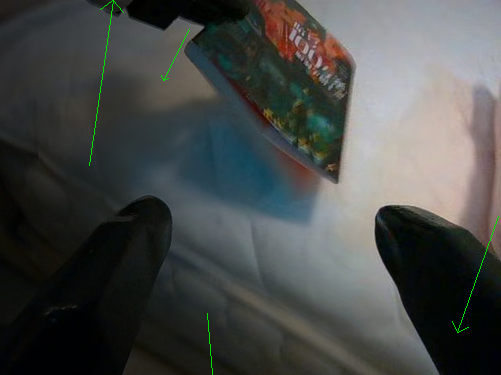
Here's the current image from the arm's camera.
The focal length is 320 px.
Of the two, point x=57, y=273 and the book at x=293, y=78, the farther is the book at x=293, y=78.
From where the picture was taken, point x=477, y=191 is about 13.5 inches away.
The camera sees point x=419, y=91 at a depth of 17.6 inches.
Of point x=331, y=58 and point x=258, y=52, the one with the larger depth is point x=331, y=58.
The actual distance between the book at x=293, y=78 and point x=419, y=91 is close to 11.0 inches.
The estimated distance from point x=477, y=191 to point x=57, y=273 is 15.7 inches.
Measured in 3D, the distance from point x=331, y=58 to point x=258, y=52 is 3.8 inches.
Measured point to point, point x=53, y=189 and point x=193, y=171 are 6.3 inches apart.
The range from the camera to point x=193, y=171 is 11.8 inches.
